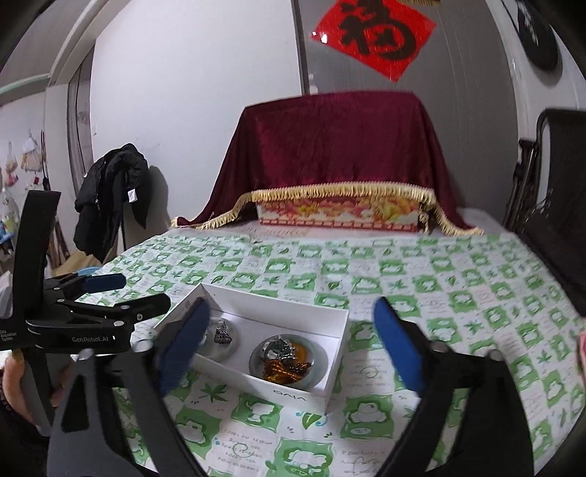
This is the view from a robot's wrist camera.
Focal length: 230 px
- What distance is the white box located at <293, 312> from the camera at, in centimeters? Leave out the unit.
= 22.6
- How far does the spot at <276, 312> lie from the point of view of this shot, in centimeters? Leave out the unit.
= 23.6
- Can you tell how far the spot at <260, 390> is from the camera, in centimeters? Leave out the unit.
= 15.4
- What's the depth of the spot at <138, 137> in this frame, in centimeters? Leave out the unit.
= 91.5
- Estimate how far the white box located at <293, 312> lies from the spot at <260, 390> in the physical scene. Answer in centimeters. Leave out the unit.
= 9.2
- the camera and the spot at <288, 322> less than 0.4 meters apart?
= Yes.
